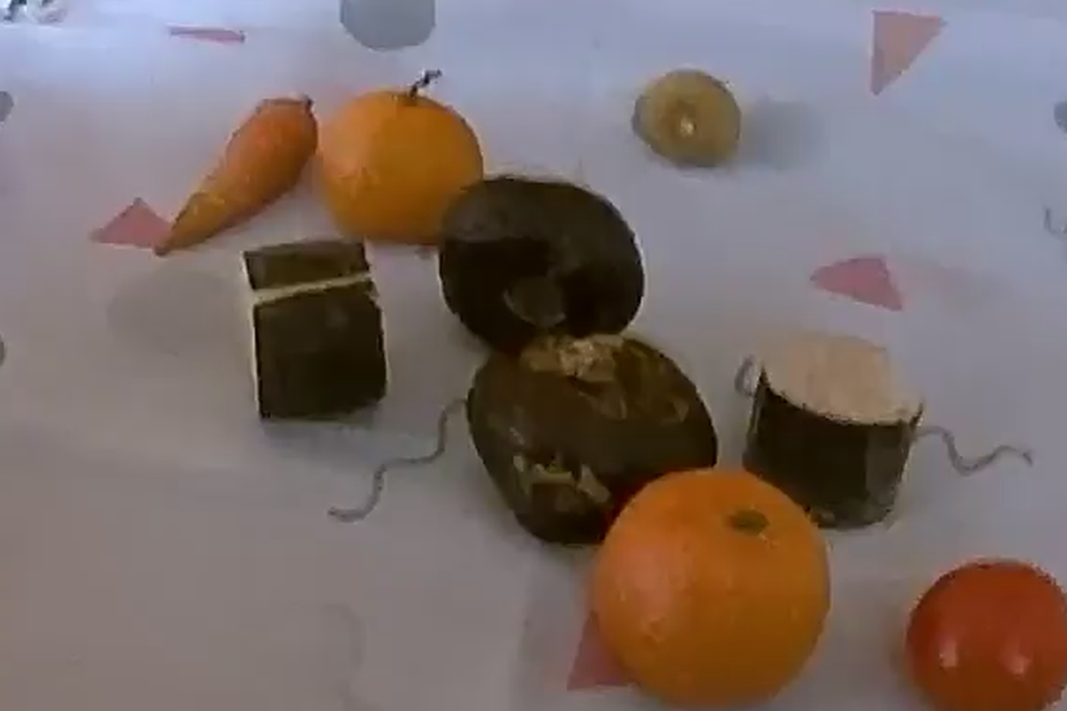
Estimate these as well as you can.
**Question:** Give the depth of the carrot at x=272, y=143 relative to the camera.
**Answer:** Approx. 29.3 cm

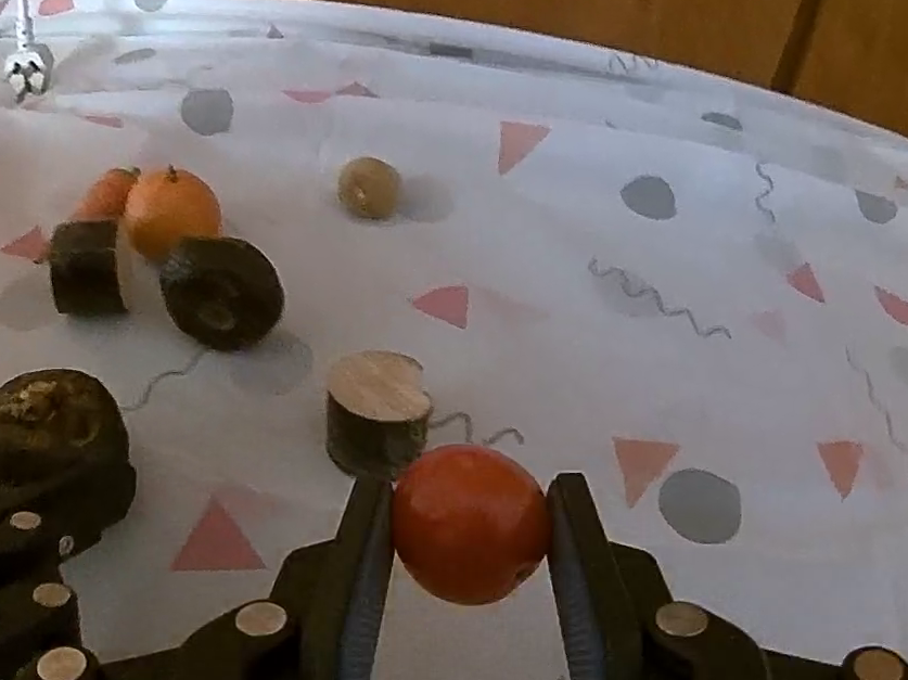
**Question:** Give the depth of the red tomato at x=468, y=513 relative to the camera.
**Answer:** Approx. 11.0 cm

